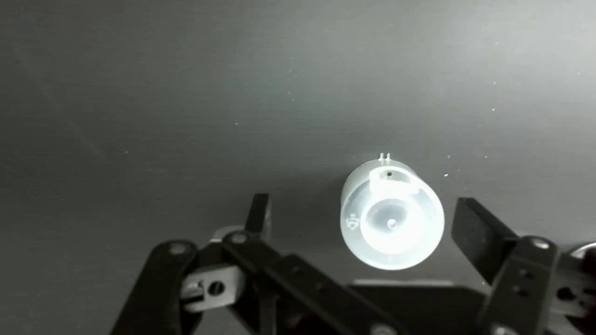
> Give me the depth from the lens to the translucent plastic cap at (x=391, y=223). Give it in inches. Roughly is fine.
about 8 inches
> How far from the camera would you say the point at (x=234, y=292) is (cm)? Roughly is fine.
about 12 centimetres
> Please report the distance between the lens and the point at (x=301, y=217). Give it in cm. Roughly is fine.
about 26 centimetres
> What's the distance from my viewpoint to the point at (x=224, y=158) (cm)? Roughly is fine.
about 26 centimetres
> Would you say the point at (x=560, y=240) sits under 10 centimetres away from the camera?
nope
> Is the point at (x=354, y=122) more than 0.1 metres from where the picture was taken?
yep
